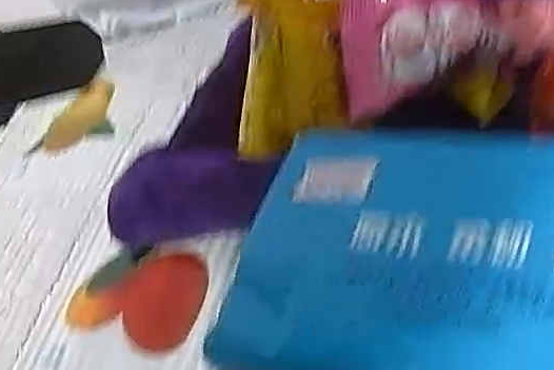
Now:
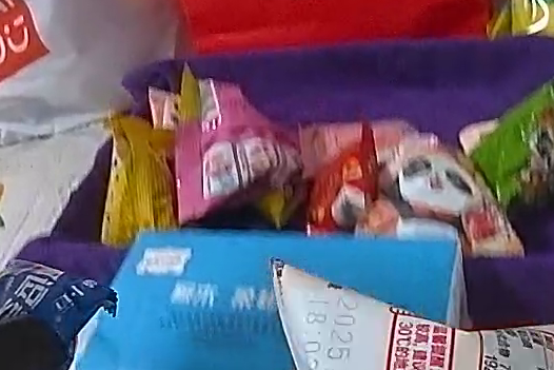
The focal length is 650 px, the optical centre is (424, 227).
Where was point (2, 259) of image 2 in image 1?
[111, 175]
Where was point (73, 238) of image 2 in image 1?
[200, 146]
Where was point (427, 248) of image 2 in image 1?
out of view
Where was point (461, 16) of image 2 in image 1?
out of view
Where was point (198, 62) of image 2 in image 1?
out of view
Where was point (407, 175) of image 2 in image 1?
out of view
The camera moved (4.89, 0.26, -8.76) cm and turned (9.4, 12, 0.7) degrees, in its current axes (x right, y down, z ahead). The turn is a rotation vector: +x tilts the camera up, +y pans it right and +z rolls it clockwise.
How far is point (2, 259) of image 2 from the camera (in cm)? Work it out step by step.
Same point in image 1: (111, 175)
Lens distortion: too large to triangulate
Depth ≈ 37.6 cm
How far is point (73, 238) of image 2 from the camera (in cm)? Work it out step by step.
Same point in image 1: (200, 146)
Lens distortion: too large to triangulate
Depth ≈ 33.1 cm
